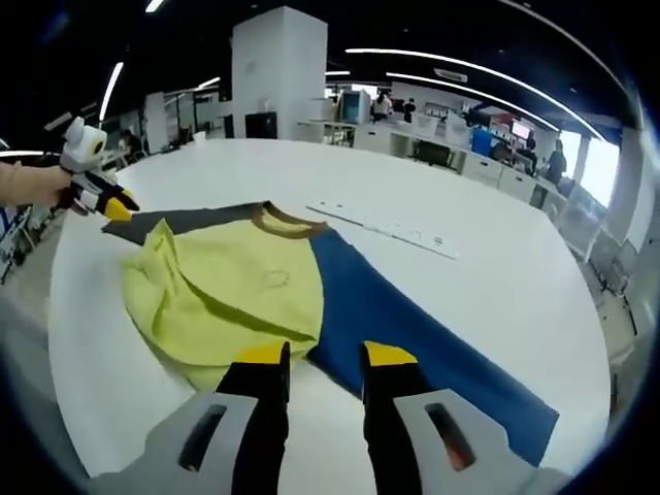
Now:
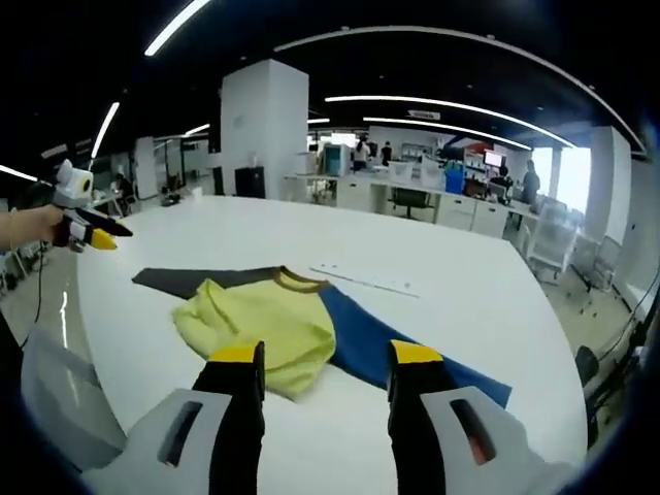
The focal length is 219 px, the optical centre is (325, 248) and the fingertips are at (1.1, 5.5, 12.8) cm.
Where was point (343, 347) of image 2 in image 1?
[331, 319]
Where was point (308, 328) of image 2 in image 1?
[285, 291]
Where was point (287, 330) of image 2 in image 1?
[253, 291]
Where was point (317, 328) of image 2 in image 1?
[297, 291]
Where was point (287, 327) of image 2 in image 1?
[254, 287]
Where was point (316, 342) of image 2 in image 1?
[292, 313]
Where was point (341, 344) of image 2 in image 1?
[330, 316]
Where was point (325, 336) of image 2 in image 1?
[307, 305]
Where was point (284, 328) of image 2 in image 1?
[250, 288]
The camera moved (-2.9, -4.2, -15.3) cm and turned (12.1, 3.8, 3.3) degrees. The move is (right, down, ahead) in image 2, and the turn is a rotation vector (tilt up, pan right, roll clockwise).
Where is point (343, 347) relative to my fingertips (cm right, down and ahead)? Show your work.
In image 1: (331, 319)
Lens distortion: too large to triangulate
Depth by eye: about 33.1 cm
Right of the camera: about 2.8 cm
Down from the camera: about 16.2 cm
From the fingertips = (right, down, depth) - fingertips = (2.8, 16.2, 33.1) - (1.1, 5.5, 12.8) = (1.7, 10.7, 20.3) cm
Between the fingers? no
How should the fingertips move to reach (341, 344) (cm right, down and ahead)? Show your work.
In image 1: (330, 316)
Lens distortion: too large to triangulate
Depth by eye: about 33.6 cm
Right of the camera: about 2.6 cm
Down from the camera: about 16.0 cm
From the fingertips = (right, down, depth) - fingertips = (2.6, 16.0, 33.6) - (1.1, 5.5, 12.8) = (1.5, 10.5, 20.8) cm
Between the fingers? no
